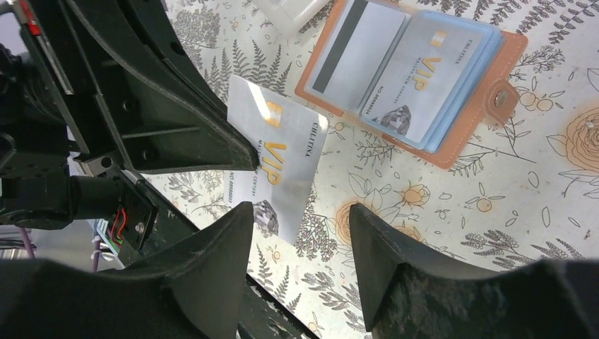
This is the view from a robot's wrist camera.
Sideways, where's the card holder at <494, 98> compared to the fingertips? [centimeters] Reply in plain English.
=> The lateral shift required before the jaws line up with the card holder at <494, 98> is 13.3 centimeters to the right.
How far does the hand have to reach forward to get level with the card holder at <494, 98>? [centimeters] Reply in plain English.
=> The forward offset of the card holder at <494, 98> from the gripper's fingertips along the gripper's axis is 9.2 centimeters.
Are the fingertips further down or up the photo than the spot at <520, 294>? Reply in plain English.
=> In the photo, the fingertips appear further up.
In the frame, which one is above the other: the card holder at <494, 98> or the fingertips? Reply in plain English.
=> In the frame, the card holder at <494, 98> is above the fingertips.
